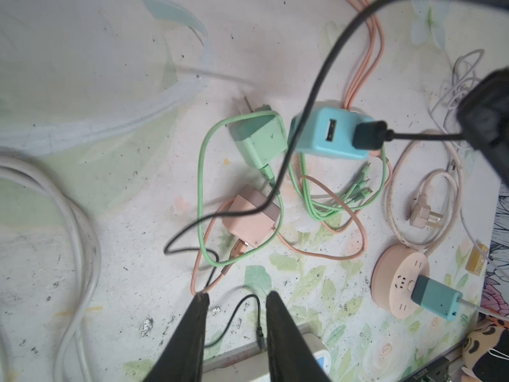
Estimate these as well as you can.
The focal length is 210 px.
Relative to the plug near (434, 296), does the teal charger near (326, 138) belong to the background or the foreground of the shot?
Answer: The foreground
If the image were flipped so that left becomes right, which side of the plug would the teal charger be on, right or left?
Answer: Right
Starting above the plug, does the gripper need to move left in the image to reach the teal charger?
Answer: Yes
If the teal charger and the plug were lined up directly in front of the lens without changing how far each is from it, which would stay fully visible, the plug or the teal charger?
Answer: The teal charger
